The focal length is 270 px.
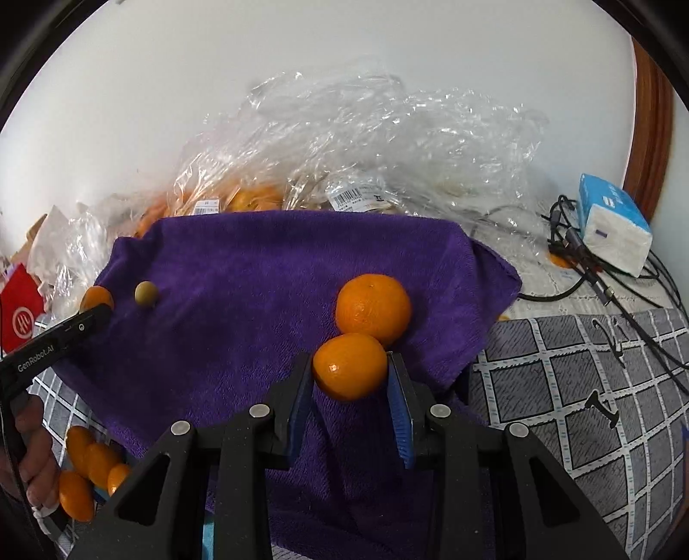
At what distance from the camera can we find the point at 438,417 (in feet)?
0.237

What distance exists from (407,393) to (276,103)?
32.5 cm

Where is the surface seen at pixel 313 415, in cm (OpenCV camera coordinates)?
(-1.8, 6.2, 12.4)

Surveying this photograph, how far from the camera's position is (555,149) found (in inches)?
9.56

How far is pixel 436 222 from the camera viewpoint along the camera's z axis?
18.0 cm

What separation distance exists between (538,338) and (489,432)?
0.106 m

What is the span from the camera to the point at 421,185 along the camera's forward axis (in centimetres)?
23.1

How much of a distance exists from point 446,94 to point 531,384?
0.255 metres

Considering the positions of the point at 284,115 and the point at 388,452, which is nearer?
the point at 388,452

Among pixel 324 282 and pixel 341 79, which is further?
pixel 341 79

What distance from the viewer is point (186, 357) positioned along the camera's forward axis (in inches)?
6.15

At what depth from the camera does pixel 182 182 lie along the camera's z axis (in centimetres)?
28.0

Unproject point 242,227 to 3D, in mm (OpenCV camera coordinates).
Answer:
(-99, -61, 225)

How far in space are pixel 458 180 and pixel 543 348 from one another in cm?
18.9

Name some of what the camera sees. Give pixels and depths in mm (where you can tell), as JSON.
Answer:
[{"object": "yellow-green fruit", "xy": [145, 294], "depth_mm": 187}, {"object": "small mandarin", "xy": [350, 366], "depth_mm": 102}, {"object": "blue tissue pack", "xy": [612, 224]}, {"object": "grey checked cloth", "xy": [581, 388]}, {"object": "larger mandarin", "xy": [373, 309], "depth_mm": 133}]

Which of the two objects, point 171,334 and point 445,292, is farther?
point 171,334

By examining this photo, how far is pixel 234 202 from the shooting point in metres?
0.253

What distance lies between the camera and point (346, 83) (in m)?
0.238
